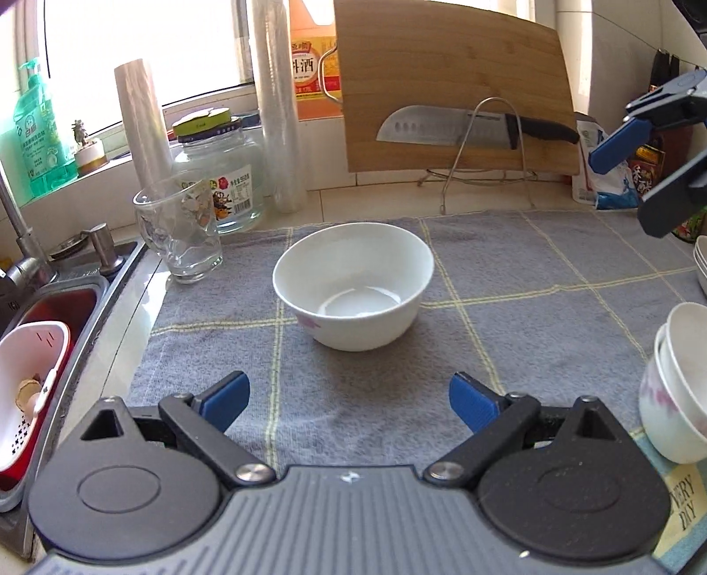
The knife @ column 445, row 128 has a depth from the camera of 35.5 cm.
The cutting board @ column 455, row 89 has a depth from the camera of 34.4 cm.
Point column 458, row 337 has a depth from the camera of 24.1 cm.
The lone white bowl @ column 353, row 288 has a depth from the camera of 28.5 cm.
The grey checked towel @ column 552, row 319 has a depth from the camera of 24.7 cm.
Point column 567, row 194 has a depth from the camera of 45.9 cm.
